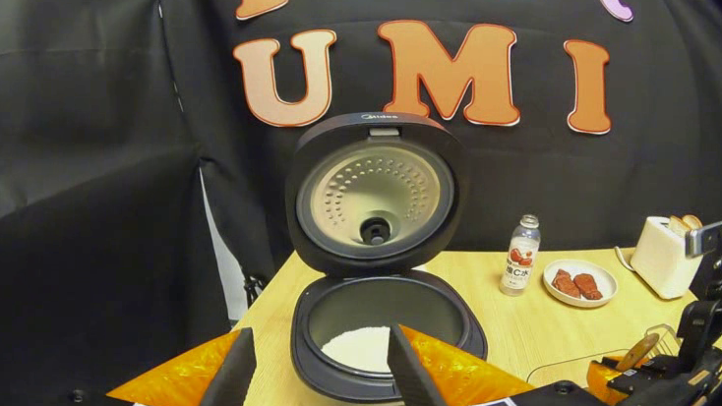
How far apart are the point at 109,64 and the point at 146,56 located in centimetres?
17.8

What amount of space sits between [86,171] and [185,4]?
2.511 feet

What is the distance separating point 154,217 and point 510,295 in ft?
3.183

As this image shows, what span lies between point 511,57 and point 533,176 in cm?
34.9

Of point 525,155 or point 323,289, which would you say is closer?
point 323,289

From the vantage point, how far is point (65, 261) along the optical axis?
0.445m

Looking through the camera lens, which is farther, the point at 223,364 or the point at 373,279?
the point at 373,279

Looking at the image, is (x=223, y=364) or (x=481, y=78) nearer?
(x=223, y=364)

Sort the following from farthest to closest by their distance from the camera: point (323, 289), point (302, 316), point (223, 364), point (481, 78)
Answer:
1. point (481, 78)
2. point (323, 289)
3. point (302, 316)
4. point (223, 364)

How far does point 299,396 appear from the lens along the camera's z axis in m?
0.377

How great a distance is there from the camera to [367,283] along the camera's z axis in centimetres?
45.2

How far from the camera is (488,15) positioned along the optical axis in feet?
2.053

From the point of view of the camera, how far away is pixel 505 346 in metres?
0.467

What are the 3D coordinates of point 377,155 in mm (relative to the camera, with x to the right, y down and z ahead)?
(20, -62, 359)

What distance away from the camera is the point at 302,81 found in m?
0.830

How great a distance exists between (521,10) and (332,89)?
59.9 cm

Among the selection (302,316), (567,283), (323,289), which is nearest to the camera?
(302,316)

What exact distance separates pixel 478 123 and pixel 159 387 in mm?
825

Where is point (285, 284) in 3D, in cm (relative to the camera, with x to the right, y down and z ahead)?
(-17.4, 22.1, 70.6)

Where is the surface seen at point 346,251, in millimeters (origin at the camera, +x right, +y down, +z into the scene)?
(-19, 78, 446)

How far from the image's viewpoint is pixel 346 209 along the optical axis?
0.422 m

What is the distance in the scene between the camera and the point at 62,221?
0.437 metres

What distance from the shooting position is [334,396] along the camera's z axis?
252 mm
